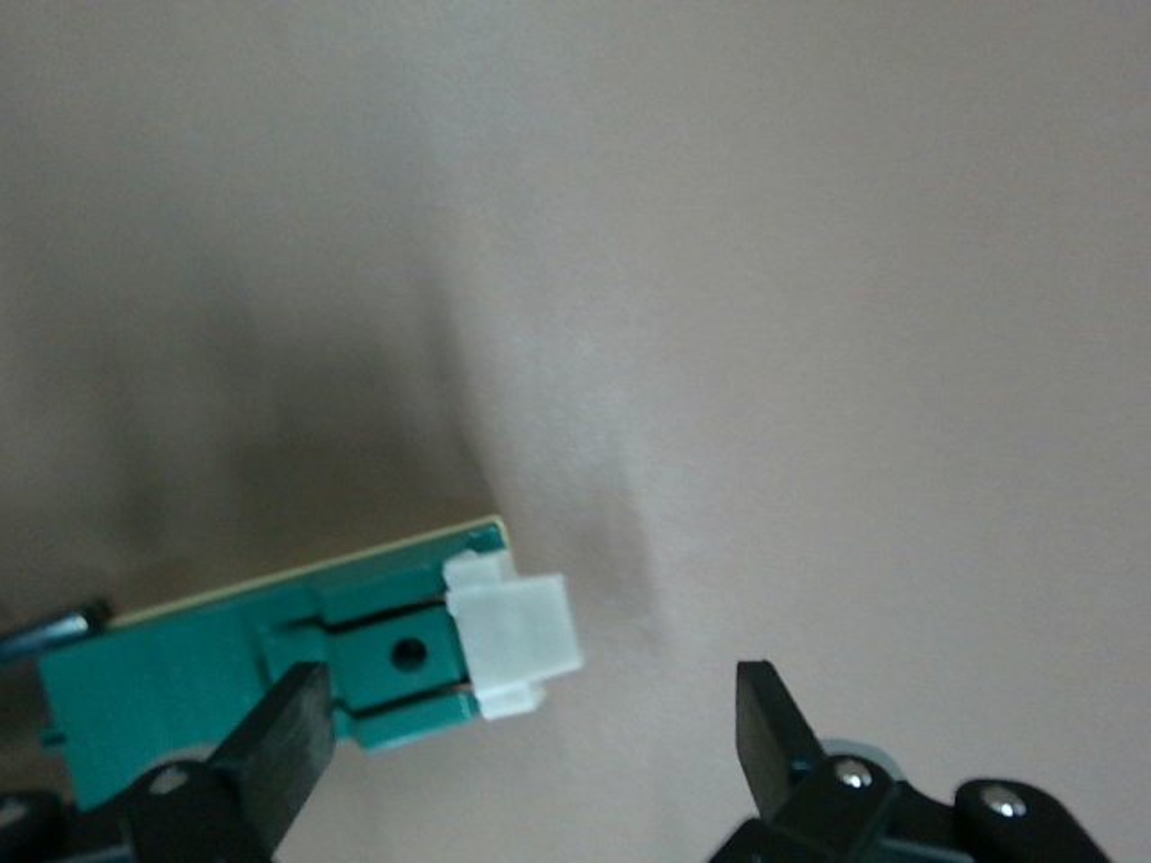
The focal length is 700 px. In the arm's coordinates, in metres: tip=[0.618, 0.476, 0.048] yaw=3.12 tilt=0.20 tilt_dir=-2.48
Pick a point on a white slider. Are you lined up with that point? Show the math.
White slider: pixel (513, 644)
Where the gripper would land: (534, 687)
Error right in the picture ≈ -0.004 m
Error up in the picture ≈ 0.010 m
Picture right, in the arm's axes = (cos(yaw), sin(yaw)) = (cos(3.12), sin(3.12)) = (-1.000, 0.022)
Picture up, in the arm's axes = (-sin(yaw), cos(yaw)) = (-0.022, -1.000)
Move = error right × picture right + error up × picture up = -0.004 × (-1.000, 0.022) + 0.010 × (-0.022, -1.000) = (0.004, -0.010) m
Target = tip + move = (0.618, 0.476) + (0.004, -0.010) = (0.622, 0.466) m
Length of the move = √(0.004² + (-0.010)²) = 0.011 m
Lined up (within 0.02 m)? 0.011 < 0.02, so yes
